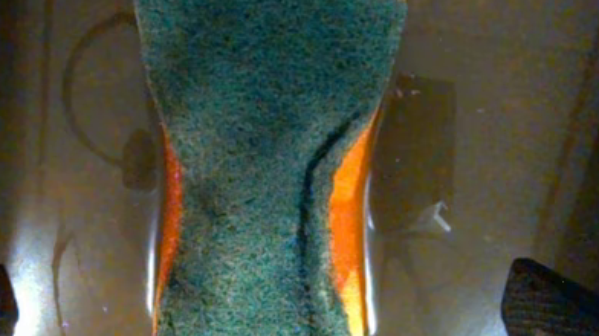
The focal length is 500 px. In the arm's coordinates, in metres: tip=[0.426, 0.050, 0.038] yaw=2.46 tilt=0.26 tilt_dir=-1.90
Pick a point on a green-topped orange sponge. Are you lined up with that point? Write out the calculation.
Green-topped orange sponge: pixel (269, 168)
Where the gripper would land: (265, 254)
Error right in the image ≈ 0.001 m
Error up in the image ≈ 0.020 m
Image right, in the arm's axes = (cos(yaw), sin(yaw)) = (cos(2.46), sin(2.46)) = (-0.777, 0.630)
Image up, in the arm's axes = (-sin(yaw), cos(yaw)) = (-0.630, -0.777)
Move = error right · image right + error up · image up = 0.001 · (-0.777, 0.630) + 0.020 · (-0.630, -0.777) = (-0.013, -0.015) m
Target = tip + move = (0.426, 0.050) + (-0.013, -0.015) = (0.413, 0.035) m
Length of the move = √((-0.013)² + (-0.015)²) = 0.01985 m
Lined up (within 0.02 m)? 0.01985 < 0.02, so yes
